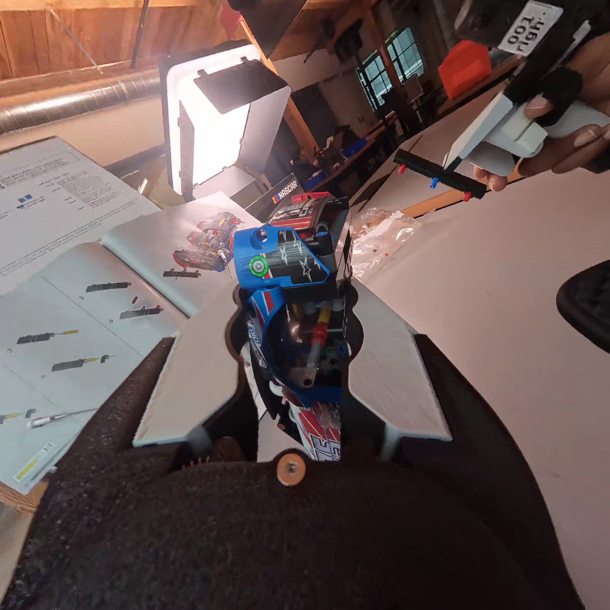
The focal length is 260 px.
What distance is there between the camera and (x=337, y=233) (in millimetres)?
116

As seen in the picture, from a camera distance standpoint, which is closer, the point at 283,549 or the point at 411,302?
the point at 283,549

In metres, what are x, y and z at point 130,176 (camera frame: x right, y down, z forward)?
(-2.287, -1.687, 3.352)

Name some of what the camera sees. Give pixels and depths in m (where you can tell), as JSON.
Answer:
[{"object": "open instruction booklet", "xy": [99, 297], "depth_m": 0.338}, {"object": "clear plastic bag", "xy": [379, 231]}]

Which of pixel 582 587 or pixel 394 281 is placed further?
pixel 394 281

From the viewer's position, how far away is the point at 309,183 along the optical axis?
3.175 meters

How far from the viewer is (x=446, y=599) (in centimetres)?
3.7

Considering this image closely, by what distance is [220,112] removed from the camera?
39.4cm

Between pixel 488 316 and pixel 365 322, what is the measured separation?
28.7cm

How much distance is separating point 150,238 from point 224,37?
5.073 meters

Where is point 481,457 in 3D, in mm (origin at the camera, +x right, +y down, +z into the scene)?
(40, 34, 58)

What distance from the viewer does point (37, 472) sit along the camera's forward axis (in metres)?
0.278

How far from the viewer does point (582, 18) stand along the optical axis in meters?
0.198

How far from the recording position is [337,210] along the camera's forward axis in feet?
0.430

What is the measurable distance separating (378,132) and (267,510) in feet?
14.925

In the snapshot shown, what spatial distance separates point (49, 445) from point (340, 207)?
1.300 ft

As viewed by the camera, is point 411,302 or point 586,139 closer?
point 586,139

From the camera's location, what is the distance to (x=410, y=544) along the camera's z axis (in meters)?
0.042
